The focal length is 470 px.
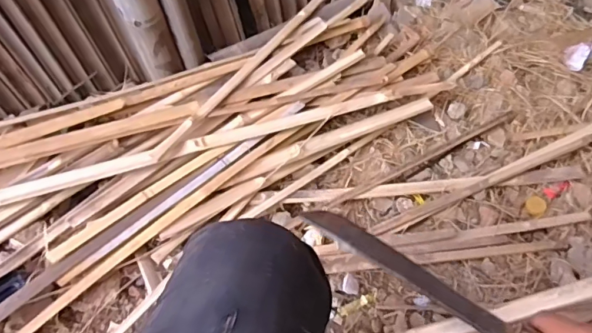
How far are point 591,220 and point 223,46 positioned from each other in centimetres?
86.2

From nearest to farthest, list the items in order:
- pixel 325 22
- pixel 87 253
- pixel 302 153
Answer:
pixel 87 253
pixel 302 153
pixel 325 22

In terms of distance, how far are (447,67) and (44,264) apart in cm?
93.6

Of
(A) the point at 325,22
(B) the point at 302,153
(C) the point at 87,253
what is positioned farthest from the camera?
(A) the point at 325,22

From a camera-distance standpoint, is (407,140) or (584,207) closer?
(584,207)

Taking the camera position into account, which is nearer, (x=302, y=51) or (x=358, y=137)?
(x=358, y=137)

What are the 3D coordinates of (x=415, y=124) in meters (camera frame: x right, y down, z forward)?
(0.273, -0.097, 1.049)

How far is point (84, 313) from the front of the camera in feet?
2.874

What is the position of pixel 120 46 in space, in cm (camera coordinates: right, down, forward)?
(-36.9, -25.6, 102.3)

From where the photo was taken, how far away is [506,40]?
3.714 ft

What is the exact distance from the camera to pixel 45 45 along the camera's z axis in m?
0.957

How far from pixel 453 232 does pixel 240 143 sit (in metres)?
0.450

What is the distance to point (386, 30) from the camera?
3.753ft

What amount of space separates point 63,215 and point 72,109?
9.22 inches

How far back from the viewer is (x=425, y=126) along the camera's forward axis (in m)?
1.040

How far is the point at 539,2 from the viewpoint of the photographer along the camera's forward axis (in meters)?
1.192

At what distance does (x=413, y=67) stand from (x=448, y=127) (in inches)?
6.62

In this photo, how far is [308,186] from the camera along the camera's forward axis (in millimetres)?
963

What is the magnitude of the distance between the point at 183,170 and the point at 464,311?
637 millimetres

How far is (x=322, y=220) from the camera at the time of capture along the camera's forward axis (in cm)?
45.0

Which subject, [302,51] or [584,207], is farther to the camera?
[302,51]

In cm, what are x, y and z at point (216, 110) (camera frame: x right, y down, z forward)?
(-16.0, -11.5, 97.6)

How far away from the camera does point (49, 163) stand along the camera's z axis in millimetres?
943
